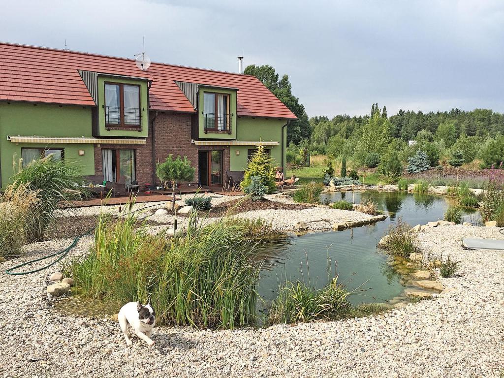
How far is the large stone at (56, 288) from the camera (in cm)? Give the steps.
Opposite edges: (46, 291), (70, 287)
Physical size ≈ 33.3 cm
Size in the image = √((70 - 46)² + (291 - 287)²) = 24 px
Focal length ≈ 380 px
Distance from the camera = focal length × physical size / size in the image = 380 × 33.3 / 24 = 527.2 cm
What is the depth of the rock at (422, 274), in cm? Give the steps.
Opposite edges: (413, 273), (431, 275)
Physical size ≈ 32.0 cm
Size in the image = √((431 - 413)² + (275 - 273)²) = 18 px
Distance from the camera = focal length × physical size / size in the image = 380 × 32.0 / 18 = 675.6 cm
